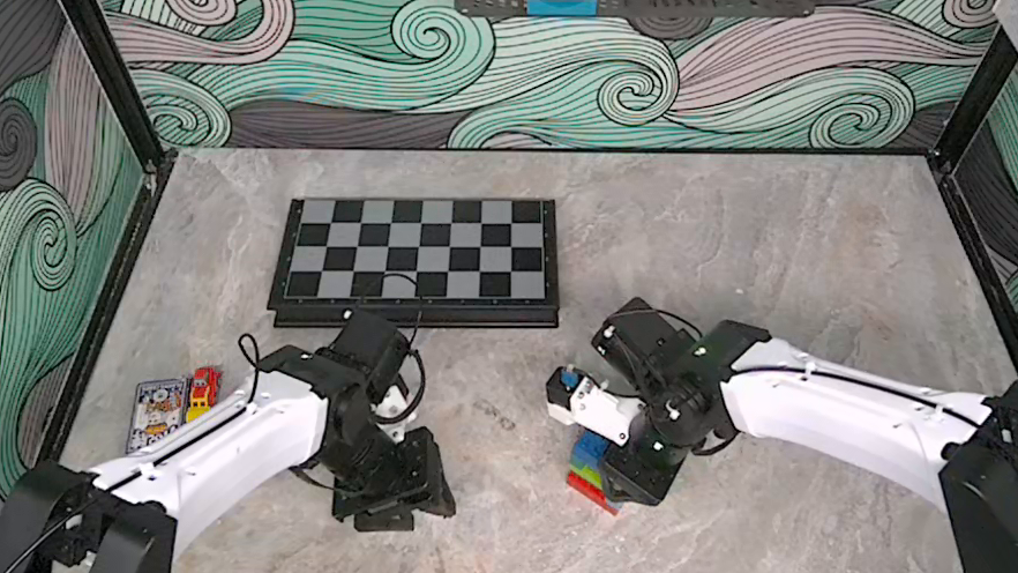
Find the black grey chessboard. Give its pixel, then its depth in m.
(450, 262), 1.062 m
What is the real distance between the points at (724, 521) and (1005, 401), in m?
0.450
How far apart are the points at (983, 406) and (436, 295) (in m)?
0.646
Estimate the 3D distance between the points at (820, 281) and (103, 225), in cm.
96.5
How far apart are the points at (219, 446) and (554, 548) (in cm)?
45.3
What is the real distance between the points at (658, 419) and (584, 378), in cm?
9.3
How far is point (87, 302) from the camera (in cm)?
110.9
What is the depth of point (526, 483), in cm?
91.6
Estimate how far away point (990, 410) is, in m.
0.497
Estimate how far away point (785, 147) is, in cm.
127.2
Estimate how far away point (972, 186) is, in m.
1.229
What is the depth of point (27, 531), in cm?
44.6
